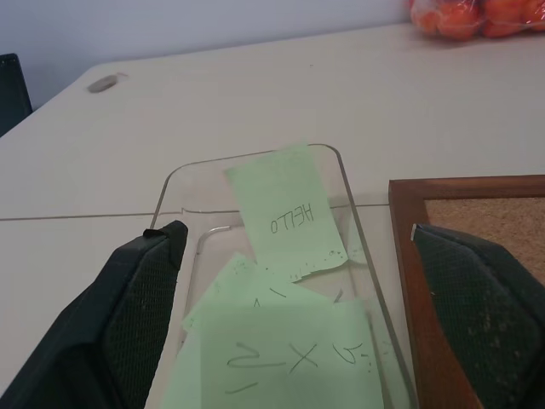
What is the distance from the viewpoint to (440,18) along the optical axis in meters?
0.431

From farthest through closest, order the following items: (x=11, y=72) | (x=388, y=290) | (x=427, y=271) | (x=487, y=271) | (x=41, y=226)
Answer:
1. (x=11, y=72)
2. (x=41, y=226)
3. (x=388, y=290)
4. (x=427, y=271)
5. (x=487, y=271)

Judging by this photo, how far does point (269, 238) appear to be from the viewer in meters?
0.207

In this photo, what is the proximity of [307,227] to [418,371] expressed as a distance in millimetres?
95

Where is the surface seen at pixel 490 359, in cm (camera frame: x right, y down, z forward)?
(4.4, 3.1, 6.7)

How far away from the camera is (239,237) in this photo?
0.766 ft

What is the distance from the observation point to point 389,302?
17.7 centimetres

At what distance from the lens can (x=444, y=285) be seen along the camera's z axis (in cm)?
8.4

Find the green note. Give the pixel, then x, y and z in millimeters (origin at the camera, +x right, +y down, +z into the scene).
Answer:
[288,213], at (9, 4, 206)

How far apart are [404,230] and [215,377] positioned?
132 millimetres

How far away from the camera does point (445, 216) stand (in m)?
0.207

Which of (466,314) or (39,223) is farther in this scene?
(39,223)

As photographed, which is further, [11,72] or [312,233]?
[11,72]

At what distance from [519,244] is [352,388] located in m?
0.123

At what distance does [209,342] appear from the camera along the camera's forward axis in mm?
172

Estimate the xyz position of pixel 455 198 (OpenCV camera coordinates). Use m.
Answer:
(0.118, -0.005, 0.216)

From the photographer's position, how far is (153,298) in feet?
0.251

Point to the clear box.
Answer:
[354,230]

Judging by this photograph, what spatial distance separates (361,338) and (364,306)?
18mm
